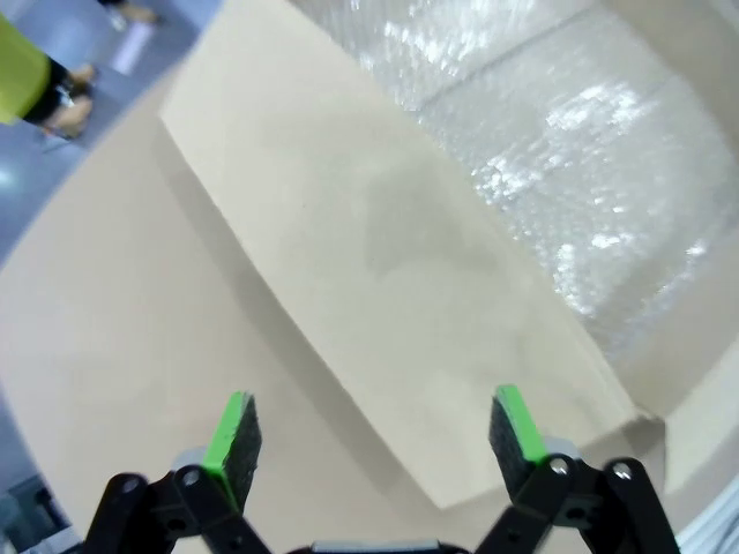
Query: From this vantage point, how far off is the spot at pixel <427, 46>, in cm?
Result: The depth is 28.0 centimeters.
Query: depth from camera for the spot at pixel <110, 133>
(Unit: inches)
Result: Roughly 12.9 inches from the viewpoint.
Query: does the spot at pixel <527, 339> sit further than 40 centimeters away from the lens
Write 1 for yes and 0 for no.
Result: 0
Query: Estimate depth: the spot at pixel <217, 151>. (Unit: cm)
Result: It's 24.6 centimeters away.
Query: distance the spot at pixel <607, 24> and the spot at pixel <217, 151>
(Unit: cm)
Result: 33.2 centimeters
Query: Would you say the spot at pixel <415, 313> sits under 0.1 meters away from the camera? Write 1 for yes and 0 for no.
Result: 0
